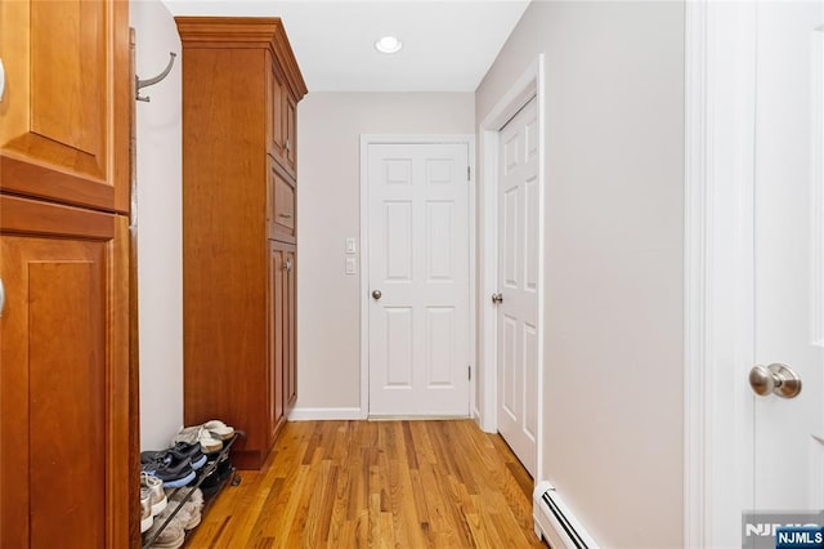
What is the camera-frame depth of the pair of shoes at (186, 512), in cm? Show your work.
Edges: (186, 487), (186, 530)
Real span across the view ≈ 16.8 cm
Span in the image = 530 − 487 = 43 px
Focal length ≈ 450 px
Depth = focal length × real span / span in the image = 450 × 16.8 / 43 = 175.8 cm
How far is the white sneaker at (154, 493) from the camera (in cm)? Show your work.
Edges: (143, 471), (158, 514)
Real span across the view ≈ 15.8 cm
Span in the image = √((158 − 143)² + (514 − 471)²) = 46 px
Depth = focal length × real span / span in the image = 450 × 15.8 / 46 = 154.6 cm
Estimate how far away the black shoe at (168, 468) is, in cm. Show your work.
Edges: (141, 470), (195, 470)
Real span across the view ≈ 21.1 cm
Span in the image = 195 − 141 = 54 px
Depth = focal length × real span / span in the image = 450 × 21.1 / 54 = 175.8 cm
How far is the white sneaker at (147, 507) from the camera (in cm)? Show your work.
Edges: (146, 488), (146, 532)
Real span across the view ≈ 14.5 cm
Span in the image = 532 − 488 = 44 px
Depth = focal length × real span / span in the image = 450 × 14.5 / 44 = 148.3 cm
